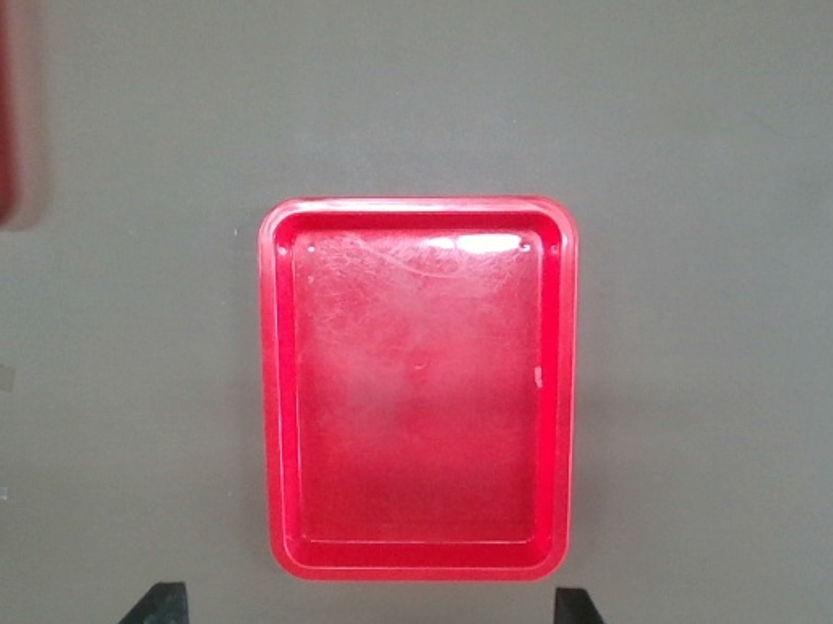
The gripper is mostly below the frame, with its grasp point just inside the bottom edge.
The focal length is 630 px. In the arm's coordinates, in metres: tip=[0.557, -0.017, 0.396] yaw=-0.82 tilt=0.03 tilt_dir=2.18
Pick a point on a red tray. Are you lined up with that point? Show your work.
Red tray: at (414, 403)
Spot straight below the gripper: (415, 389)
Error right in the image ≈ 0.000 m
Error up in the image ≈ -0.013 m
Image right, in the arm's axes = (cos(yaw), sin(yaw)) = (cos(-0.82), sin(-0.82)) = (0.682, -0.731)
Image up, in the arm's axes = (-sin(yaw), cos(yaw)) = (0.731, 0.682)
Move = error right × image right + error up × image up = 0.000 × (0.682, -0.731) + (-0.013) × (0.731, 0.682) = (-0.010, -0.009) m
New position = tip + move = (0.557, -0.017) + (-0.010, -0.009) = (0.547, -0.026) m
Distance to move = √((-0.010)² + (-0.009)²) = 0.013 m
Lined up (within 0.02 m)? 0.013 < 0.02, so yes
